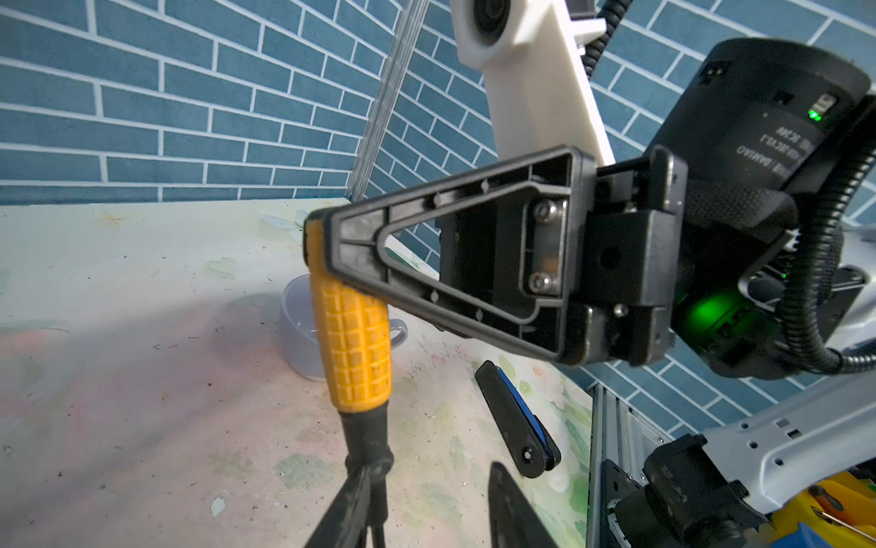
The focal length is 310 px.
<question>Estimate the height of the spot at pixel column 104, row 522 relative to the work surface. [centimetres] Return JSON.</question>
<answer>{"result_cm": 0}</answer>
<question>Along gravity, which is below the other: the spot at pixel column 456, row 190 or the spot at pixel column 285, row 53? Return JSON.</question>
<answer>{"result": "spot at pixel column 285, row 53"}</answer>
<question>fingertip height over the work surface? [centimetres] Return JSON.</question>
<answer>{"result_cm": 21}</answer>
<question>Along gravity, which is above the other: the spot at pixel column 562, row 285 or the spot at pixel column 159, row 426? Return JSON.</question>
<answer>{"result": "spot at pixel column 562, row 285"}</answer>
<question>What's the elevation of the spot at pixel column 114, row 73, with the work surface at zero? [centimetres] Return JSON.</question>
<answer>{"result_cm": 14}</answer>
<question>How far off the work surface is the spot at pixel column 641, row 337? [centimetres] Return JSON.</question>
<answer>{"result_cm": 27}</answer>
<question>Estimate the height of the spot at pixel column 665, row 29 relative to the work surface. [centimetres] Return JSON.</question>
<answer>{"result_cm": 50}</answer>
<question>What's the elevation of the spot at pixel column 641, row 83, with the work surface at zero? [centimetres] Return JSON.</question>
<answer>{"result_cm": 44}</answer>
